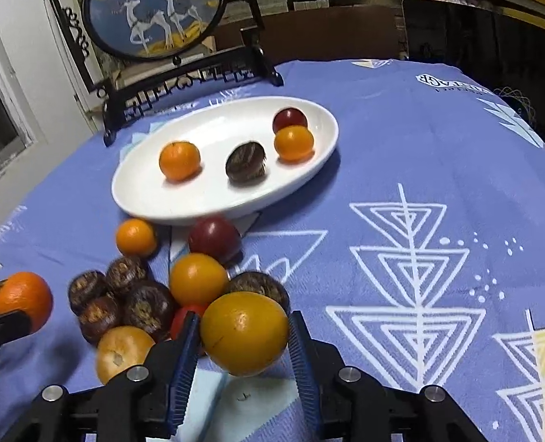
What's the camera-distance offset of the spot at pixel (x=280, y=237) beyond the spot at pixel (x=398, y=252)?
3.5 cm.
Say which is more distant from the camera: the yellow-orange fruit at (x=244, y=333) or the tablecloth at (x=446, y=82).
The tablecloth.
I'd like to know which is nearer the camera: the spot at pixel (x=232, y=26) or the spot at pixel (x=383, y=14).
The spot at pixel (x=383, y=14).
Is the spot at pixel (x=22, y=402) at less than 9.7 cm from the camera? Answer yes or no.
No.
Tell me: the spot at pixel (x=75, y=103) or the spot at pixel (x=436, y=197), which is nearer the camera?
The spot at pixel (x=436, y=197).
